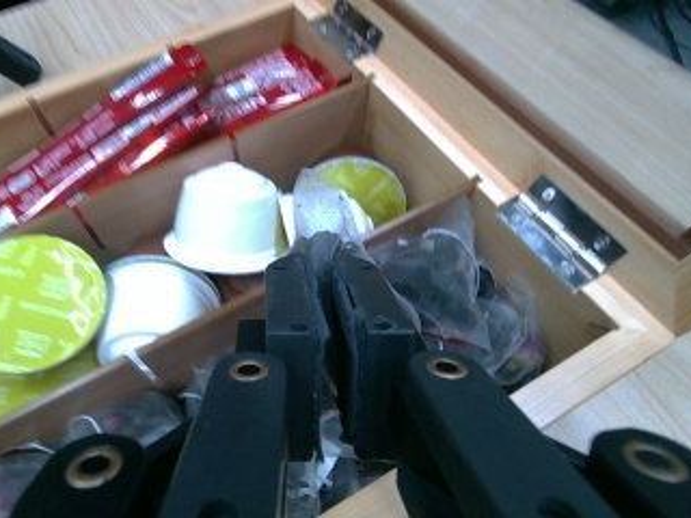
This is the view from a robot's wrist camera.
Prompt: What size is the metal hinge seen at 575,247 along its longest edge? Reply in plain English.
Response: Maybe 37 mm.

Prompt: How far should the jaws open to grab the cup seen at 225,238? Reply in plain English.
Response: It measures about 41 mm.

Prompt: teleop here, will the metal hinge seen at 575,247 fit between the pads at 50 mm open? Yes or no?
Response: yes

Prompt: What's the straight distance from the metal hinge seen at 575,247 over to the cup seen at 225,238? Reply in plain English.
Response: About 123 mm apart.

